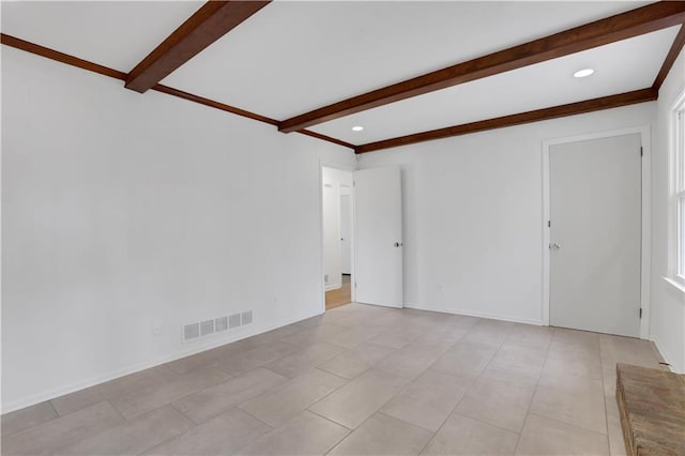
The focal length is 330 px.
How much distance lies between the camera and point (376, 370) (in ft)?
9.25

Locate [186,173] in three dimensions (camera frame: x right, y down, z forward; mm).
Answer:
(-1502, -521, 3213)

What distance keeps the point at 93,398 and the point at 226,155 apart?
2.37 meters

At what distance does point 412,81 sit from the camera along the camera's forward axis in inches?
115

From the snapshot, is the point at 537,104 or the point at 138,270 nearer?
the point at 138,270

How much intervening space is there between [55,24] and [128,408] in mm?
2538

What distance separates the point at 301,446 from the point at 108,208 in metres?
2.32

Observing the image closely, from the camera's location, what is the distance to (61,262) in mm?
2461

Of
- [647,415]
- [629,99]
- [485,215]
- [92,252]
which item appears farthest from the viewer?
[485,215]

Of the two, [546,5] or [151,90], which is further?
[151,90]

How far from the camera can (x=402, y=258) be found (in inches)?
196

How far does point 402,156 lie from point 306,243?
6.43ft

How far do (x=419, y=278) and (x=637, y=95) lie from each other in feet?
10.4

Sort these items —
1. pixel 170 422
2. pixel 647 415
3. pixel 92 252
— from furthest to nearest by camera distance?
pixel 92 252 → pixel 170 422 → pixel 647 415

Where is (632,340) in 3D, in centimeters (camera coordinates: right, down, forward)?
(294, 115, 338)

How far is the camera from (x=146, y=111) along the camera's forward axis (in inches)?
115

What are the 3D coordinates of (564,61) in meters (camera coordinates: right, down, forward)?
(1.76, -1.32, 2.65)

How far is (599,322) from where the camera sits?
12.0 feet

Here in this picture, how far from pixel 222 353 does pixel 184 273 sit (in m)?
0.86

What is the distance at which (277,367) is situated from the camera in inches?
114

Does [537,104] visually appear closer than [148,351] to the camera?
No

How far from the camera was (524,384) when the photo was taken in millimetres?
2535

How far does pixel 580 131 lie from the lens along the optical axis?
12.1 feet
